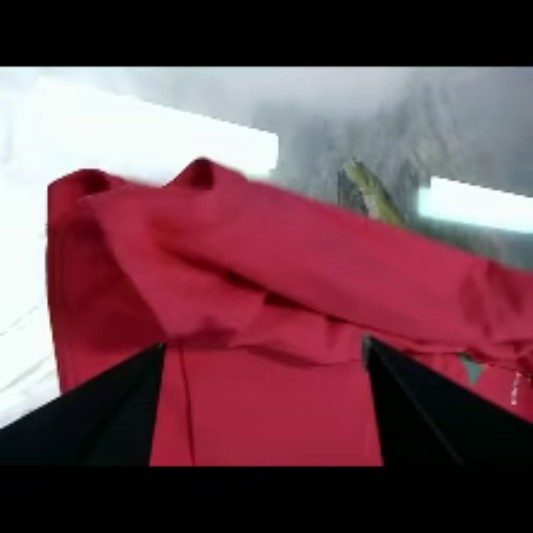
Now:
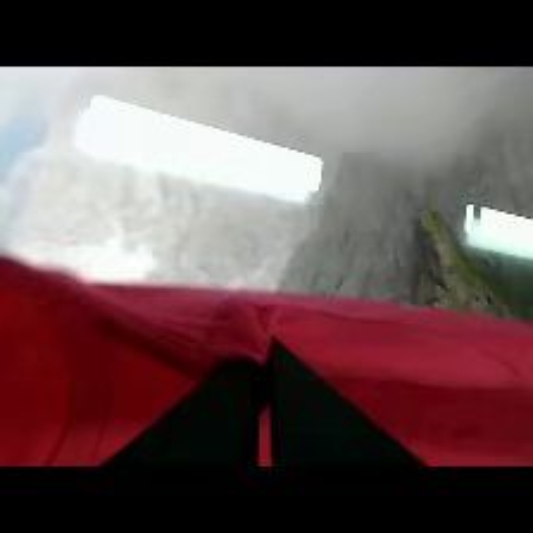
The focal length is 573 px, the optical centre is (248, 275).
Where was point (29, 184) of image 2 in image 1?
out of view
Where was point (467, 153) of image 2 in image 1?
[400, 100]
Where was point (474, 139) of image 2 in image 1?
[407, 85]
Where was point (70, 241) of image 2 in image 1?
out of view
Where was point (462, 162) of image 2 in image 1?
[395, 110]
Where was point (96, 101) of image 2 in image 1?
out of view
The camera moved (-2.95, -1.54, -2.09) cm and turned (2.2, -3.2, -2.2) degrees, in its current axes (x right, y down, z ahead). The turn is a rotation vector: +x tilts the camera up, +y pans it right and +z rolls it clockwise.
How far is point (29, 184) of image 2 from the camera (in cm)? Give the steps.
In image 1: out of view, so can't triangulate
Depth by eye ≈ 32.0 cm
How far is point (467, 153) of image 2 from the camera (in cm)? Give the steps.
In image 1: (400, 100)
Lens distortion: small
Corrected for the turn = (400, 100) rotated by (-2.2, 3.2, 2.2) degrees = (439, 128)
Disparity in x = 439 - 467 = -28 px
Pixels from centre = 439 - 248 = 191 px
Depth = (focal length · move right - pixels from centre · move ahead) / disparity = (573 · (-2.95) - 191 · (-2.09)) / (-28) = (-1690.35 - (-399.19)) / (-28) = -1291.16 / (-28) = 46.1 cm
